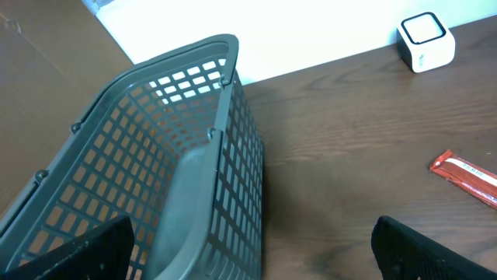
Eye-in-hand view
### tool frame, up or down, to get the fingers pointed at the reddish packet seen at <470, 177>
down

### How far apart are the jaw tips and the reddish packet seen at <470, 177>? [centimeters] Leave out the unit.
45

